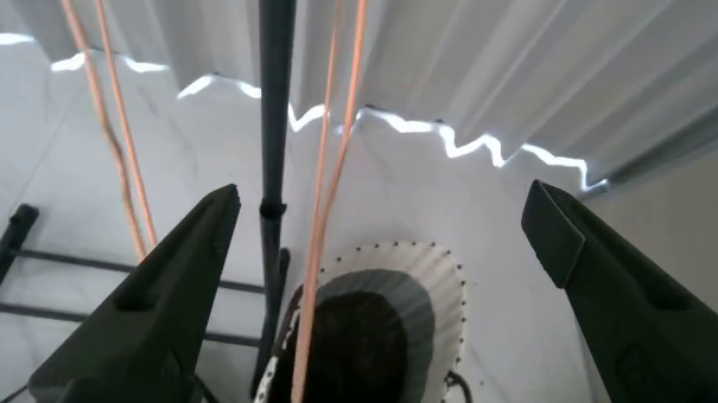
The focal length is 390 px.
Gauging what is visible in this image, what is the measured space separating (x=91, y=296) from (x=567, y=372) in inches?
55.05

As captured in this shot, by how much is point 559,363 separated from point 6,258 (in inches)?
62.94

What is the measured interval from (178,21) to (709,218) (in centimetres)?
152.5

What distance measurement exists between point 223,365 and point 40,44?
45.11 inches

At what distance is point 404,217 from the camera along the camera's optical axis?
4.291 feet

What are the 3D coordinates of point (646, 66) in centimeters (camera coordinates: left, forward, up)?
(-81.7, 108.7, 38.4)

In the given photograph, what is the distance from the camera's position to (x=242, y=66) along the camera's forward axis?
4.204ft

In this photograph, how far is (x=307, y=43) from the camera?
109.0 cm

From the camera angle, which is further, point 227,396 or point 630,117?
point 630,117

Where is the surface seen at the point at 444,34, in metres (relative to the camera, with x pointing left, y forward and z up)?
(-0.232, 1.039, 0.454)

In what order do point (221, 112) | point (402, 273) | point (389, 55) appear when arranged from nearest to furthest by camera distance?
1. point (402, 273)
2. point (389, 55)
3. point (221, 112)

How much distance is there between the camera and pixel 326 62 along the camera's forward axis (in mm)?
1161

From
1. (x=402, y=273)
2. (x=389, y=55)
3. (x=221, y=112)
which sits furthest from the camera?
(x=221, y=112)

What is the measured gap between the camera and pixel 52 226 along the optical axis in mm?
1054

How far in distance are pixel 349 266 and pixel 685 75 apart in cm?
114.5

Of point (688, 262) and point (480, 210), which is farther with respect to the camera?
point (480, 210)

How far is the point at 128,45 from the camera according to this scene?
4.026ft

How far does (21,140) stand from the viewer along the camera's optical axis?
1128 millimetres

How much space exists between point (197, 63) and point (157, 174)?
1.299 feet

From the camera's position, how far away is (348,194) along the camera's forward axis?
1.301 m

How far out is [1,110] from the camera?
3.770 feet

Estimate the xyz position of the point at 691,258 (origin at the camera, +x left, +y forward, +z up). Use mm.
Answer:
(-856, 983, -148)

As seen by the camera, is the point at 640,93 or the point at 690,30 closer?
the point at 690,30
